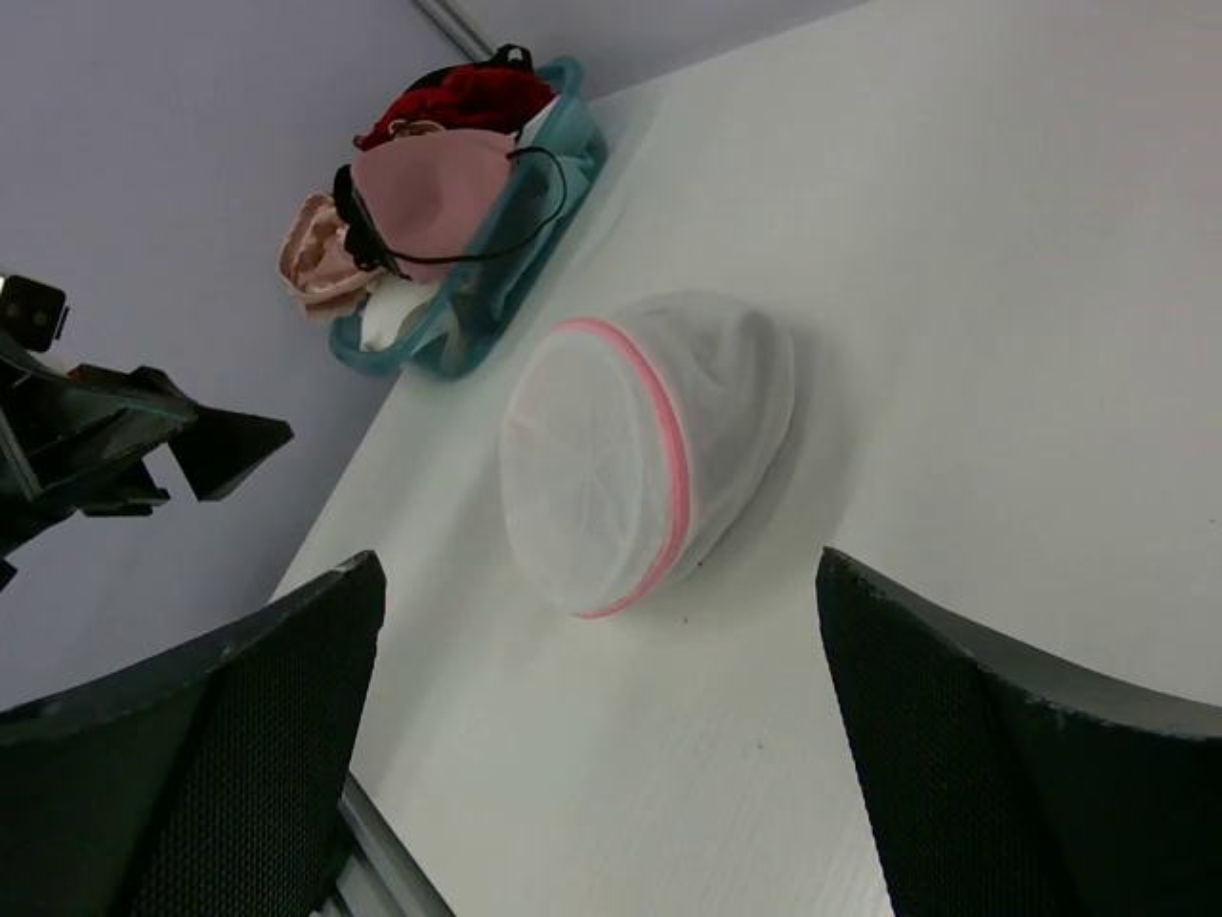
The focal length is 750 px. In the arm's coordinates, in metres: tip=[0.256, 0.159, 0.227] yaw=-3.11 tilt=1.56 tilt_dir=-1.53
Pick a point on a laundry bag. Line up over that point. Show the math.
Laundry bag: pixel (646, 419)
Spot straight below the gripper: (971, 793)
Error right in the picture ≈ -0.065 m
Error up in the picture ≈ 0.155 m
Picture right, in the arm's axes = (cos(yaw), sin(yaw)) = (cos(-3.11), sin(-3.11)) = (-1.000, -0.032)
Picture up, in the arm's axes = (-sin(yaw), cos(yaw)) = (0.032, -1.000)
Move = error right · picture right + error up · picture up = -0.065 · (-1.000, -0.032) + 0.155 · (0.032, -1.000) = (0.070, -0.153) m
Goal = tip + move = (0.256, 0.159) + (0.070, -0.153) = (0.326, 0.006) m
Length of the move = √(0.070² + (-0.153)²) = 0.168 m
Already lined up (within 0.02 m)? 0.168 ≥ 0.02, so no
